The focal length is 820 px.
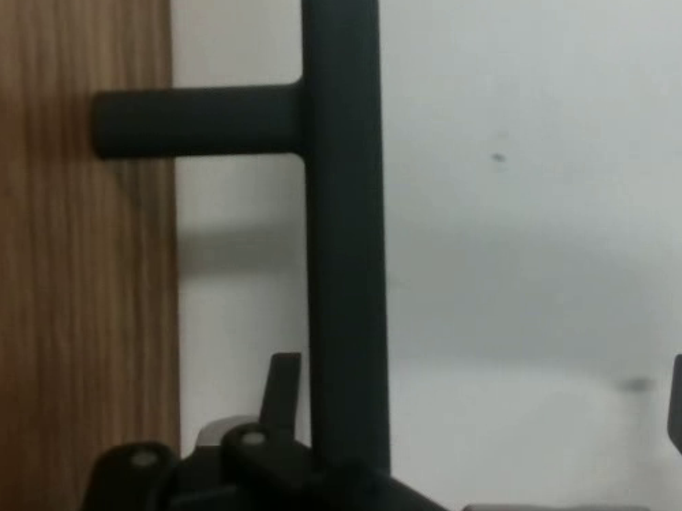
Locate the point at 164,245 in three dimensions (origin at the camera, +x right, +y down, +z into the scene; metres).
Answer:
(-0.046, -0.003, 0.217)

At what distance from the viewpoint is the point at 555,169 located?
22.1cm

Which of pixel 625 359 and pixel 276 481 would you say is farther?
pixel 625 359

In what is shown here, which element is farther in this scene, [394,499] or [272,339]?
[272,339]

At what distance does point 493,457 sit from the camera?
225mm

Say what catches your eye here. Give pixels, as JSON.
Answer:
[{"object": "handle bar", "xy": [347, 241]}]

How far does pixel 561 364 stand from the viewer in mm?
222

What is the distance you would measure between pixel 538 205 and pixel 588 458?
0.225ft

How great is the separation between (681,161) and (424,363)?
0.09m

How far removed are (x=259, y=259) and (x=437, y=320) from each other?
0.05 meters

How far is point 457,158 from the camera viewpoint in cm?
22.4

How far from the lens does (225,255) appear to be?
0.23m

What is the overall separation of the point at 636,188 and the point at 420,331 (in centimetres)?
6.9

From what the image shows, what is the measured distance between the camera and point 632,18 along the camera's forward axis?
8.57 inches

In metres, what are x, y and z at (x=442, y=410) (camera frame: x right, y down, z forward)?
(0.028, 0.042, 0.226)

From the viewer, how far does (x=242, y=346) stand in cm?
23.2

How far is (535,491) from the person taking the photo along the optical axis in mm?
223

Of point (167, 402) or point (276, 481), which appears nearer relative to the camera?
point (276, 481)
